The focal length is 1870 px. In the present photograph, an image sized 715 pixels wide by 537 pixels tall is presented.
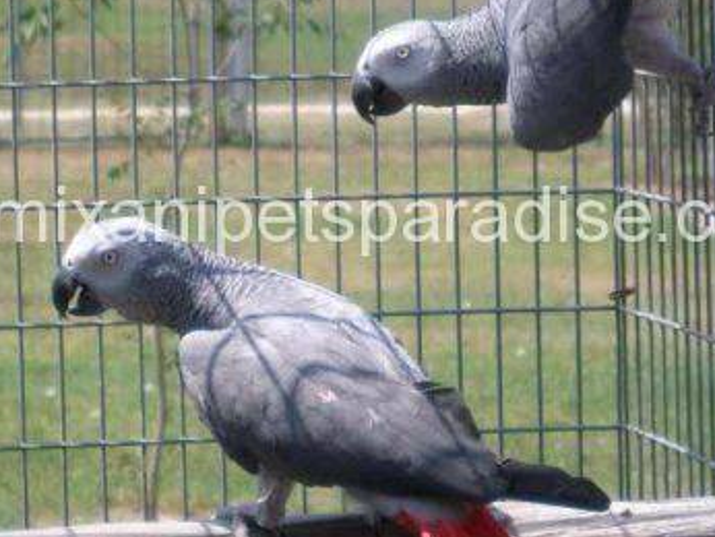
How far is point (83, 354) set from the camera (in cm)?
610

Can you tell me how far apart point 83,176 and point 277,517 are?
520 centimetres

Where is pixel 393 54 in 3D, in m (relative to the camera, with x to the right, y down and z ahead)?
(0.06, -0.37, 3.24)

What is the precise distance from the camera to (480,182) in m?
8.28

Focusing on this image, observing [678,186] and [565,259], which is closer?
[678,186]

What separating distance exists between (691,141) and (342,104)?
683 centimetres

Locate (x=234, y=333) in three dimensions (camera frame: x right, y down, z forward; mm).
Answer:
(-168, 89, 2550)

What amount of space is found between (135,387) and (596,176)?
3.02 m

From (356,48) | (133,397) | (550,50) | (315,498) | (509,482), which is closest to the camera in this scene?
(509,482)

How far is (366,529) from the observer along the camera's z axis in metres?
2.55

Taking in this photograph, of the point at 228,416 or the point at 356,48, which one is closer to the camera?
the point at 228,416

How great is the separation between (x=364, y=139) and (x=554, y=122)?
4.84m

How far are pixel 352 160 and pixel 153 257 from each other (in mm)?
6105

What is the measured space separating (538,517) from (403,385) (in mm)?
328

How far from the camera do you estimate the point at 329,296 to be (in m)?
2.64

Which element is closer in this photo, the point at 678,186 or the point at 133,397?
the point at 678,186

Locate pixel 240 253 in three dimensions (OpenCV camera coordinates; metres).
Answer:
(-0.37, -0.05, 5.94)

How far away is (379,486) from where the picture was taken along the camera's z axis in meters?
2.38

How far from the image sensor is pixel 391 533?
2547mm

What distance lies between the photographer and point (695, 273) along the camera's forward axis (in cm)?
307

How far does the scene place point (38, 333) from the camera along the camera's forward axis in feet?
22.0

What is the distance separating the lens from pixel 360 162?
28.3 feet

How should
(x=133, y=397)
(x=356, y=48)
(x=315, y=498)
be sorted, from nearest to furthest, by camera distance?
(x=315, y=498)
(x=133, y=397)
(x=356, y=48)
